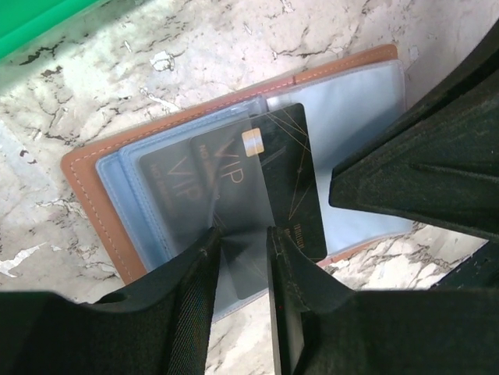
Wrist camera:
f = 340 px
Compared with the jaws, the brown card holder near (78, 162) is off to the left.
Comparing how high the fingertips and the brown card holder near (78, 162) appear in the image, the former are lower.
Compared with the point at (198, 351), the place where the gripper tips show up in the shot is higher.
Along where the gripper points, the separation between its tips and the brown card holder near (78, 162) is 0.4 in.
